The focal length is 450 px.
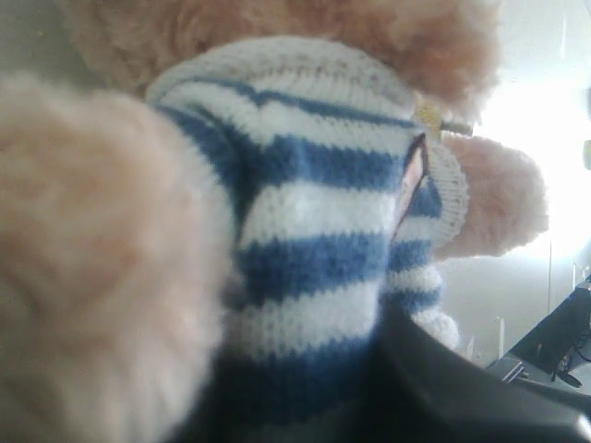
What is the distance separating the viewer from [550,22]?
0.83m

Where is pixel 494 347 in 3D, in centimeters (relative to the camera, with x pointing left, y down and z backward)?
(-25.4, 18.6, -58.1)

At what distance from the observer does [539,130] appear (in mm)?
771

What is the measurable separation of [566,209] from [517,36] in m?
0.46

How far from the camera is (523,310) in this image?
0.69 meters

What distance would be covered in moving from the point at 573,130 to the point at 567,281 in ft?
1.09

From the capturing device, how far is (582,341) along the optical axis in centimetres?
116.9

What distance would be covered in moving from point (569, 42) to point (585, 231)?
0.47 metres

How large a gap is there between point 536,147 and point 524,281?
22.1cm

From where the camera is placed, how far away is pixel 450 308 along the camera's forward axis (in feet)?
1.54

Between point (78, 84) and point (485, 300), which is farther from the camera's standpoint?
point (485, 300)

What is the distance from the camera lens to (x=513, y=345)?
651mm

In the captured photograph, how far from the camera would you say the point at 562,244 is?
3.009ft

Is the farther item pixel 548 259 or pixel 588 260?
pixel 588 260

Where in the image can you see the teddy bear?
(305, 212)

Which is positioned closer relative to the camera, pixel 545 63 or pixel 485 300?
pixel 485 300

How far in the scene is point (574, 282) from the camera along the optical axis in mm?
1029

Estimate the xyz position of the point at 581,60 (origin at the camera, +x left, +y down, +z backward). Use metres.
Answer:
(-0.679, -0.333, -1.084)
